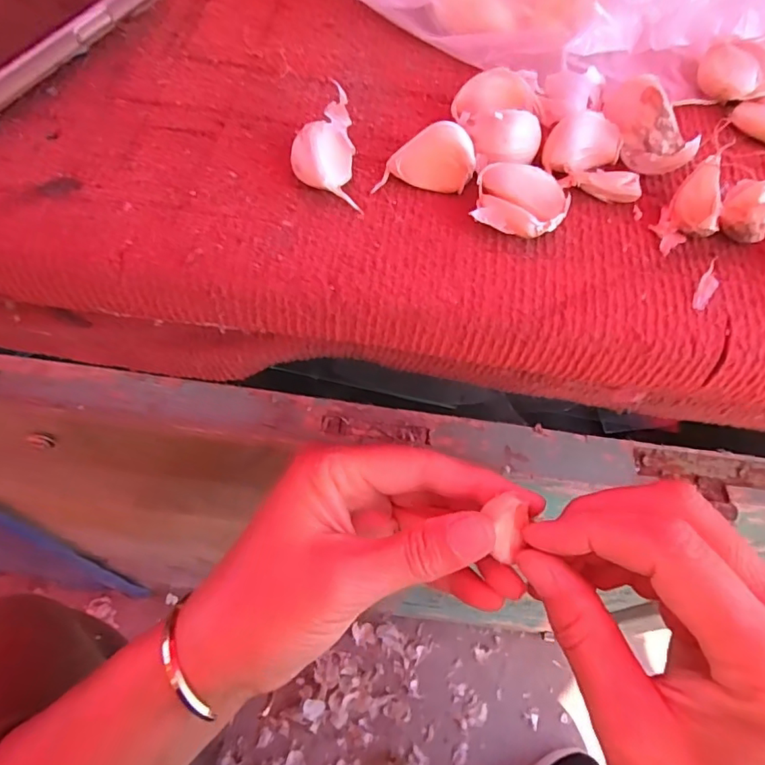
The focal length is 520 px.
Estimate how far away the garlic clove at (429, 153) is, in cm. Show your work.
Endpoints: (386, 162), (476, 162)
Actual span ≈ 3.3 cm
Span in the image = 476 - 386 = 90 px
Depth = focal length * actual span / span in the image = 520 * 3.3 / 90 = 19.1 cm
